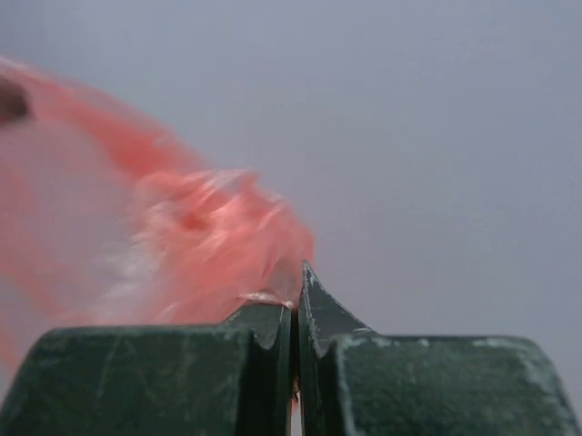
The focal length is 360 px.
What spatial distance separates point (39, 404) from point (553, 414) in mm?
42

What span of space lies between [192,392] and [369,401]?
0.015 m

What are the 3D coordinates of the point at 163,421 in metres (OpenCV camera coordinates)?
(-0.011, 0.016, 0.029)

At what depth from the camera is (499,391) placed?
30mm

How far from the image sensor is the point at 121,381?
1.21 inches

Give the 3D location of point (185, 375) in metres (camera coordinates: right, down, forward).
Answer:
(-0.010, 0.013, 0.031)

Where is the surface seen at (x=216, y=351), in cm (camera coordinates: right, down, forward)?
(-0.7, 1.2, 3.3)

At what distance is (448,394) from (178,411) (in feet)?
0.074

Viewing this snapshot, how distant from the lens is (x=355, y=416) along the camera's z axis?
2.9 cm

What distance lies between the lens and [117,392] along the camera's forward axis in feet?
0.099

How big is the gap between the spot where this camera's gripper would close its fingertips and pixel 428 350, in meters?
0.118

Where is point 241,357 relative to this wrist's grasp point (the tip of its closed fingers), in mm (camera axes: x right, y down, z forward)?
(-4, -5, -115)

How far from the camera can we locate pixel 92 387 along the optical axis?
0.030 m

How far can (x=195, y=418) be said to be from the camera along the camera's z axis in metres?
0.029

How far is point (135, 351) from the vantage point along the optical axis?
3.2cm

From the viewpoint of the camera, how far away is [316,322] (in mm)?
82

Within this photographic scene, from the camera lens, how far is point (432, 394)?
0.098 ft

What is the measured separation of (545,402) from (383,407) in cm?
1.4

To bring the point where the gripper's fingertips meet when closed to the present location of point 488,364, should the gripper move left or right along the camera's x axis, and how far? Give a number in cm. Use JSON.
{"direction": "right", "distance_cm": 1.8}
